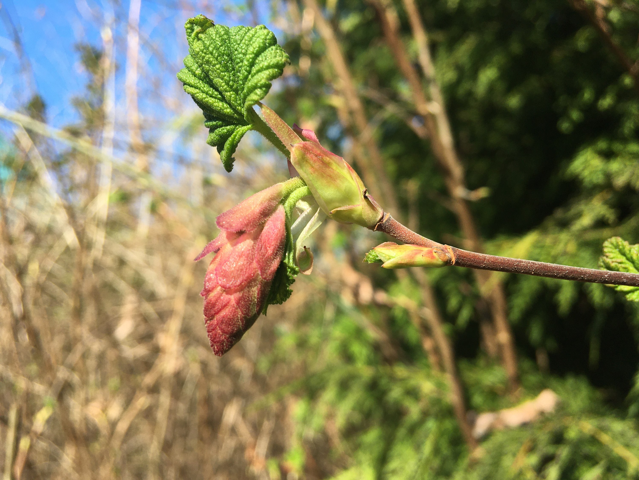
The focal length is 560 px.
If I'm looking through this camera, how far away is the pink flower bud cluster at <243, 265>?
8.2 centimetres.
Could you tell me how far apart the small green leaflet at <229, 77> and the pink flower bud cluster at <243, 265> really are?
2.8 centimetres.
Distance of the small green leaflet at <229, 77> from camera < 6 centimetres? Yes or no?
No.
